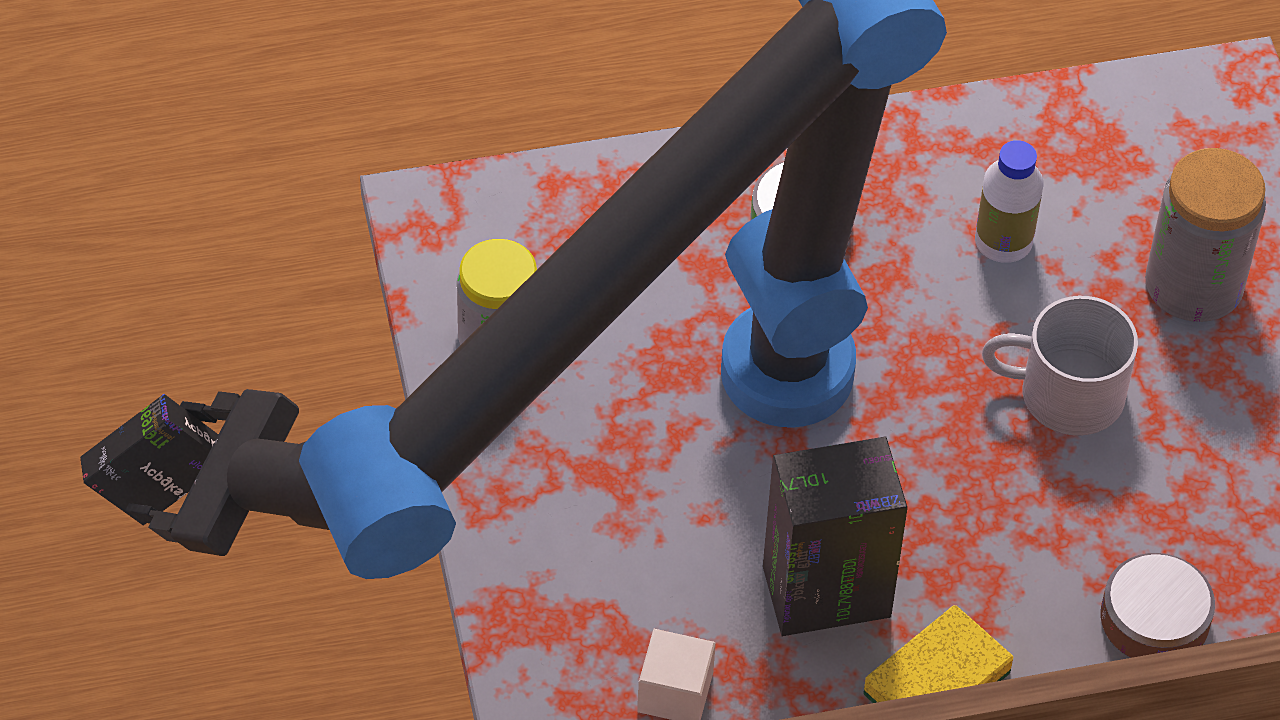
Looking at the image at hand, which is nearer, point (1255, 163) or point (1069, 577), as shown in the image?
point (1069, 577)

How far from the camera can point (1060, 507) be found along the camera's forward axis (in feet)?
9.883

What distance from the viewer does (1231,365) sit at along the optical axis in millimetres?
3095

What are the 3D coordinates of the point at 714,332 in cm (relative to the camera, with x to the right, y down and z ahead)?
(6.1, -2.2, 310.2)

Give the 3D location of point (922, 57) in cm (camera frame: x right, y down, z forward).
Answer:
(20.2, -21.6, 272.3)

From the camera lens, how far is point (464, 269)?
3.015m

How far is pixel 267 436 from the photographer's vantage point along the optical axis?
2.740m

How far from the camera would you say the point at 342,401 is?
4009mm

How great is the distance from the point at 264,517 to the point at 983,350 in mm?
1116

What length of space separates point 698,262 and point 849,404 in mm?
185

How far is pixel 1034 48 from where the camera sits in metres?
4.307

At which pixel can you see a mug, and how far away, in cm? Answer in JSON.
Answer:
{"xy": [1073, 364], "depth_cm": 308.7}

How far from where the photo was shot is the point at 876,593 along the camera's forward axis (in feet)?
9.562

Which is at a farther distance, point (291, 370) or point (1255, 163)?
point (291, 370)

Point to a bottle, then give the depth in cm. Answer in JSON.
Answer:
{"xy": [1009, 204], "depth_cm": 308.5}

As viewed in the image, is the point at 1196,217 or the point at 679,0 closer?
the point at 1196,217

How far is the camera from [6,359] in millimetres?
4030

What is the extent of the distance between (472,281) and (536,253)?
146 mm

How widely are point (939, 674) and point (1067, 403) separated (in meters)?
0.264
